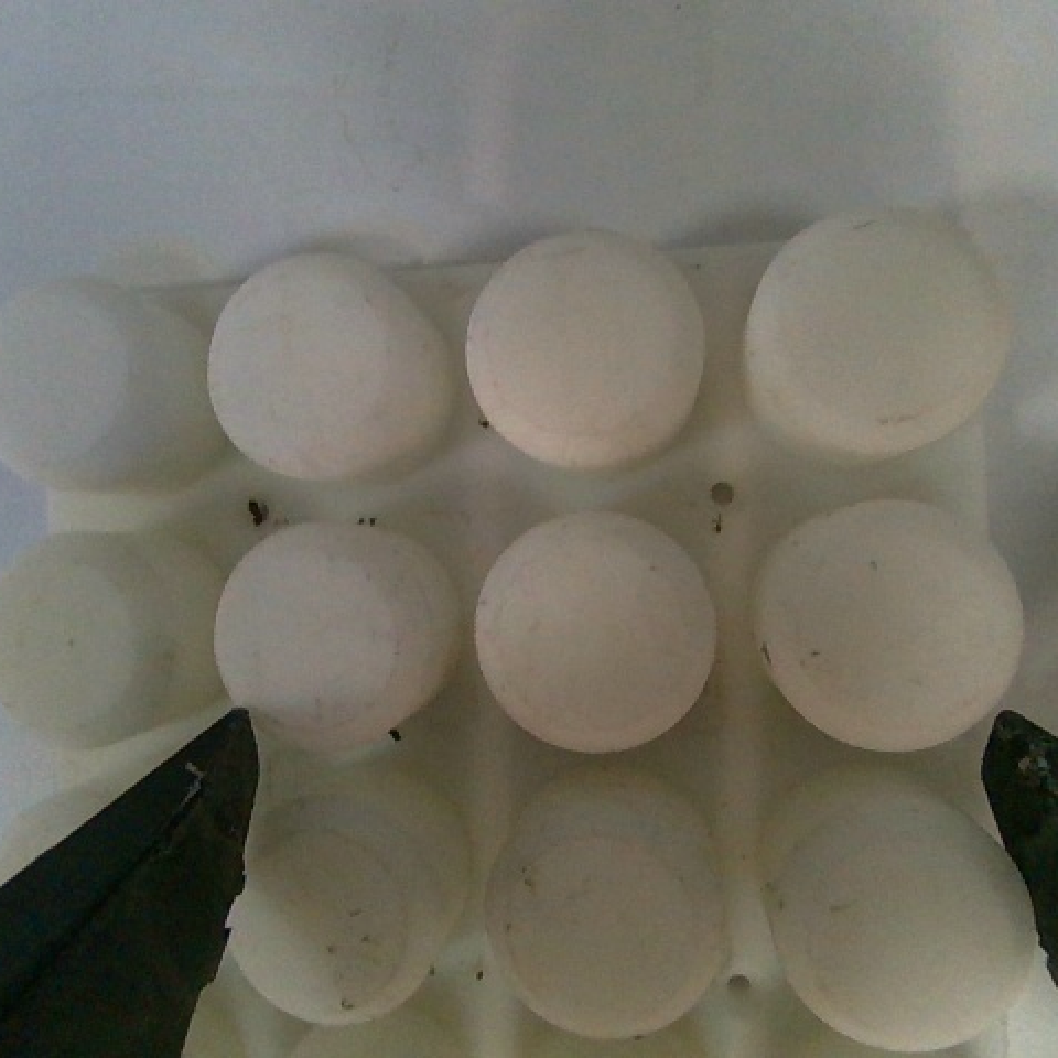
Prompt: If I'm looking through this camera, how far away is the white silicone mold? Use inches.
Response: about 4.2 inches

